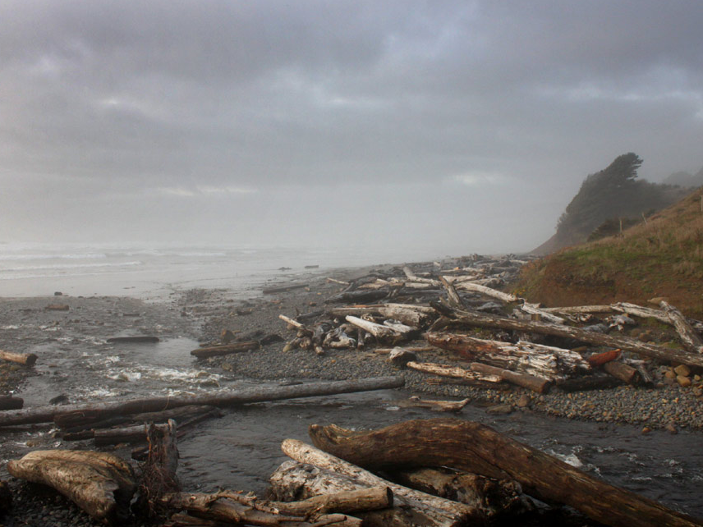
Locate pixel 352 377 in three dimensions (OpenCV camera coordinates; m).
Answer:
(0.04, 2.83, 10.40)

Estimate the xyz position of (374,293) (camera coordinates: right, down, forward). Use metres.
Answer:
(0.94, 1.24, 17.07)

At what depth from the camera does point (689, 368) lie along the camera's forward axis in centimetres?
846

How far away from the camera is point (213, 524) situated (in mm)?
4149

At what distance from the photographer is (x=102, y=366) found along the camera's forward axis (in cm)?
1179

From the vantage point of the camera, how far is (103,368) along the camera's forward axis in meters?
11.6

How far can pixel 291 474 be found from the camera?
478cm

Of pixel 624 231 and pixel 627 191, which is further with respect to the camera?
pixel 627 191

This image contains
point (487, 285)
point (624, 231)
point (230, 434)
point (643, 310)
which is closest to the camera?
point (230, 434)

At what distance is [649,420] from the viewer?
7134mm

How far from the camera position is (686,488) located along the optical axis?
5.20 m

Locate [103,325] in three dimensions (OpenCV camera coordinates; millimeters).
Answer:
(-9944, 2511, 17220)

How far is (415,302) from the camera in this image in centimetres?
1681

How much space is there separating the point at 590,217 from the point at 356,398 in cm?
5008

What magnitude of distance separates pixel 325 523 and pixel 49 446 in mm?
5658

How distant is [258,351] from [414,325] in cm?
494

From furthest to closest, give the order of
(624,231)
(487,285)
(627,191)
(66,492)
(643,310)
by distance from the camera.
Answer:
(627,191)
(624,231)
(487,285)
(643,310)
(66,492)

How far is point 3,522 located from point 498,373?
325 inches

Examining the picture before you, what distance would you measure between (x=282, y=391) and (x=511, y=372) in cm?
486

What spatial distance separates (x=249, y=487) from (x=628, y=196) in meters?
56.1

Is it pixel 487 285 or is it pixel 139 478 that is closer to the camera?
pixel 139 478

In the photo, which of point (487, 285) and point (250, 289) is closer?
point (487, 285)

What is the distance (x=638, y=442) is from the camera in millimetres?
6492
